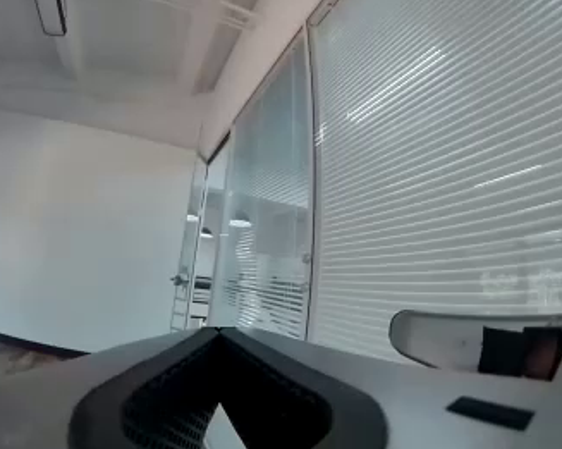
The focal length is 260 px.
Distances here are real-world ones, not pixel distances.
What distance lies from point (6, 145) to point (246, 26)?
281.7 centimetres

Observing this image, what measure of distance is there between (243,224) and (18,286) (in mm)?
2389

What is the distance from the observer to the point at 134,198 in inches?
95.08

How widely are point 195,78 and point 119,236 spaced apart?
6.732 feet

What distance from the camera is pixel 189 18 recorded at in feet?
6.437

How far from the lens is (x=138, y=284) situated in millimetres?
2350

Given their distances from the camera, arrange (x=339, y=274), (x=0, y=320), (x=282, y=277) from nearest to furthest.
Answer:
(x=339, y=274)
(x=282, y=277)
(x=0, y=320)

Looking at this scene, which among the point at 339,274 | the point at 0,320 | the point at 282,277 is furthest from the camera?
the point at 0,320

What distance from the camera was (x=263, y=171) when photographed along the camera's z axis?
1.380 m

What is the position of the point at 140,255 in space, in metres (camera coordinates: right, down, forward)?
(-1.417, 0.344, 2.391)

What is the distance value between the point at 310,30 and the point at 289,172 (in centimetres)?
73.4

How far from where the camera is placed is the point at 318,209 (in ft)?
3.076

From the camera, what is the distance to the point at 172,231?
8.499ft

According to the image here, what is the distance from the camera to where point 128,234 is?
2346 millimetres

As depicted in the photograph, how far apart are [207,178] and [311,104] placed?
2034 mm

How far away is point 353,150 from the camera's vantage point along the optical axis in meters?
0.835

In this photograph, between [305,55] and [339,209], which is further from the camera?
[305,55]

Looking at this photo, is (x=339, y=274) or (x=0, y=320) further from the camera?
(x=0, y=320)

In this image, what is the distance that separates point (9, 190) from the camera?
1.708m

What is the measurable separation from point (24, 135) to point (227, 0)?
8.312ft

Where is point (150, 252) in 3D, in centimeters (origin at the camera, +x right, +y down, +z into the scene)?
(-132.6, 30.8, 244.8)

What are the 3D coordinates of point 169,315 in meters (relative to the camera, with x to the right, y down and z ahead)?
(-1.117, 0.977, 2.473)
